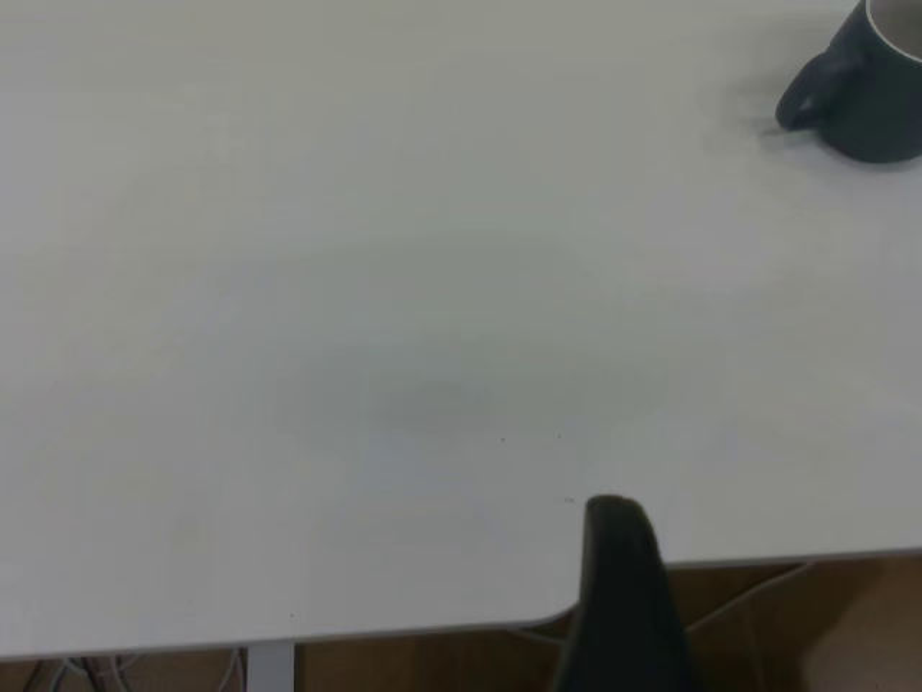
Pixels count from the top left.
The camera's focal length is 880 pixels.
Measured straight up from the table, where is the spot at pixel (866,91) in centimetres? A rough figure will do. Approximately 6 centimetres.
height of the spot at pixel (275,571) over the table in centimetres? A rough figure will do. Approximately 0 centimetres.
